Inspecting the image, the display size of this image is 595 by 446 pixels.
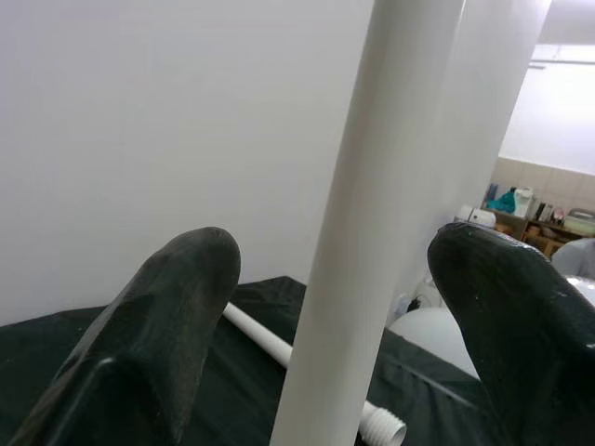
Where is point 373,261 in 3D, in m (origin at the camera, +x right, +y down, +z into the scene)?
(0.020, 0.012, 0.109)

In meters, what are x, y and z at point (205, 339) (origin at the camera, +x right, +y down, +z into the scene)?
(-0.021, 0.025, 0.081)

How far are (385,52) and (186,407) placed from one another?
0.325ft

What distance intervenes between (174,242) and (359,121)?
61 mm

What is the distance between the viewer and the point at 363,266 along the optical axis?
0.109 m

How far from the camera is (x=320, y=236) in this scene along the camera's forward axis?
0.383ft

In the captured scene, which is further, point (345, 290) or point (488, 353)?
point (345, 290)

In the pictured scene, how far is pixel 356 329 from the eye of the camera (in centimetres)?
11.1

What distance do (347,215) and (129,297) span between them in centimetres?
6.4

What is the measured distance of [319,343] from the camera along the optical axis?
113 mm

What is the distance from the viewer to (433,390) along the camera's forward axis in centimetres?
56.5

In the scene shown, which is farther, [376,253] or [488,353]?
[376,253]

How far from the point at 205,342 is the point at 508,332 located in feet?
0.197

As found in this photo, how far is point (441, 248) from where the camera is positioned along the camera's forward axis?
97 millimetres

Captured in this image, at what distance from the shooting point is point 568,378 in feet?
0.183

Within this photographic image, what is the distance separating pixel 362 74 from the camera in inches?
4.32

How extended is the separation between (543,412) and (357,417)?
7.1 centimetres

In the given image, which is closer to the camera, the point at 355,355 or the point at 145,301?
the point at 145,301

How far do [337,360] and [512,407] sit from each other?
52 millimetres

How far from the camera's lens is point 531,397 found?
6.3 centimetres

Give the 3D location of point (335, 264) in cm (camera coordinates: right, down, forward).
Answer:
(0.9, 1.3, 11.1)
